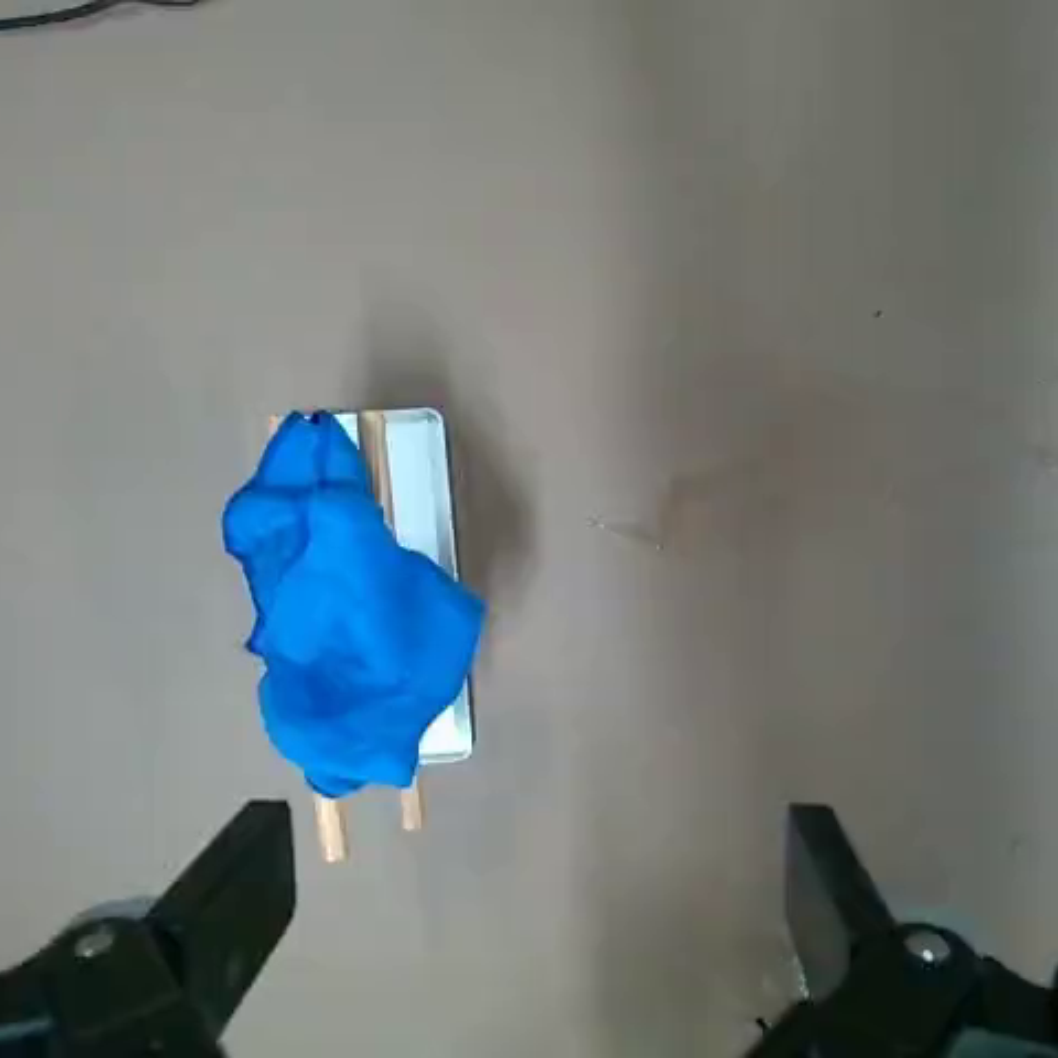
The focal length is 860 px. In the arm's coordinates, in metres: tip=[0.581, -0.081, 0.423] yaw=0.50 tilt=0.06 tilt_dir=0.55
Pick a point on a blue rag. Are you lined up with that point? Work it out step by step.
Blue rag: pixel (362, 638)
Where the gripper would land: (551, 539)
Offset right in the image ≈ -0.092 m
Offset up in the image ≈ -0.029 m
Image right, in the arm's axes = (cos(yaw), sin(yaw)) = (cos(0.50), sin(0.50)) = (0.878, 0.479)
Image up, in the arm's axes = (-sin(yaw), cos(yaw)) = (-0.479, 0.878)
Move = offset right × image right + offset up × image up = -0.092 × (0.878, 0.479) + (-0.029) × (-0.479, 0.878) = (-0.067, -0.070) m
Target = tip + move = (0.581, -0.081) + (-0.067, -0.070) = (0.514, -0.151) m
Length of the move = √((-0.067)² + (-0.070)²) = 0.097 m
Lined up (within 0.02 m)? 0.097 ≥ 0.02, so no
